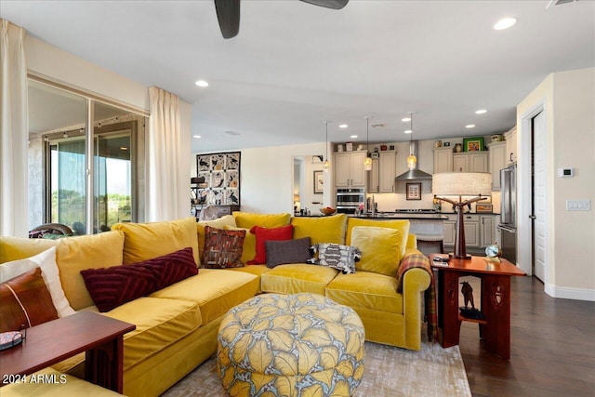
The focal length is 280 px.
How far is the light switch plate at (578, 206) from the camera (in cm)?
324.2
